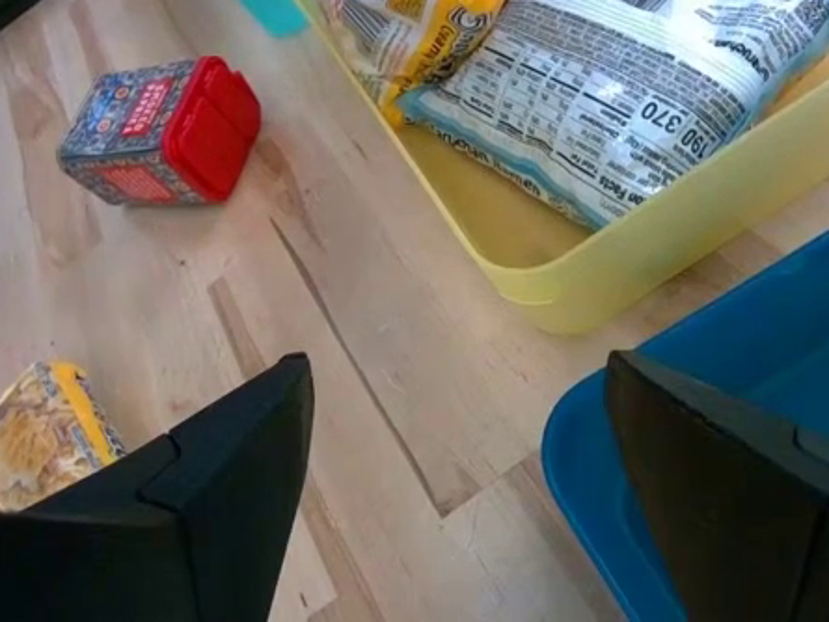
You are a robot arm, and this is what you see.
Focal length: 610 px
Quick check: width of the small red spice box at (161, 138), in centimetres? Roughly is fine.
10cm

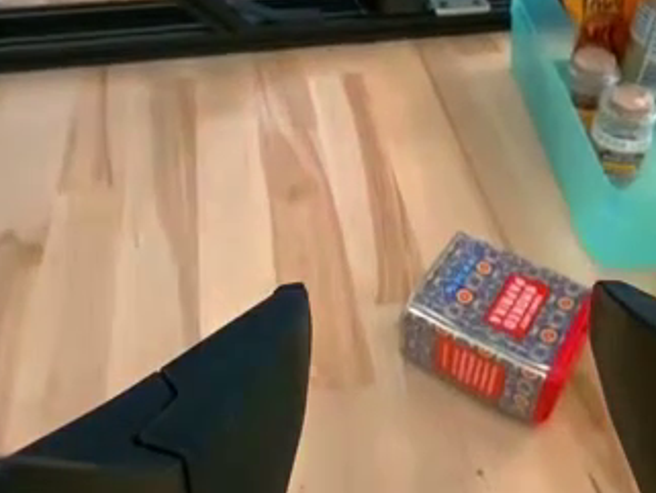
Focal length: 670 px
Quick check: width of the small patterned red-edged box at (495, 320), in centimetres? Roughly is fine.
8cm

